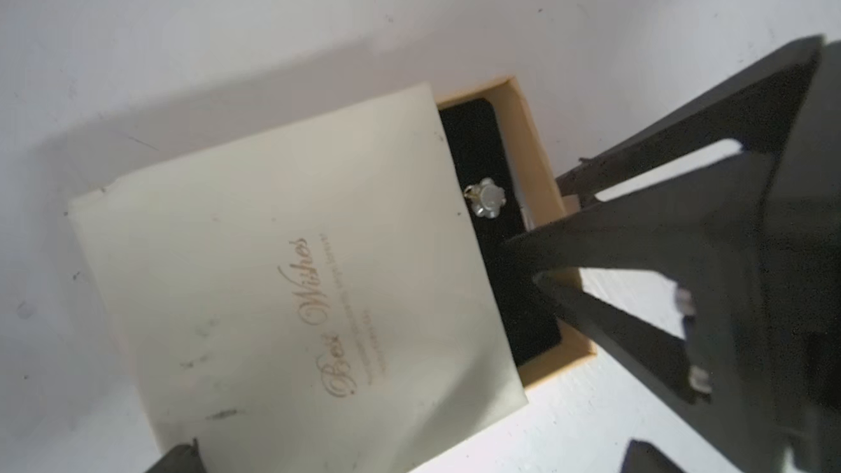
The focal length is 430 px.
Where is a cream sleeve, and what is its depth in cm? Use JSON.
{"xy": [269, 266], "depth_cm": 10.7}
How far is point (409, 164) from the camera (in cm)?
12.1
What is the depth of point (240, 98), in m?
0.145
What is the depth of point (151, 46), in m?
0.139
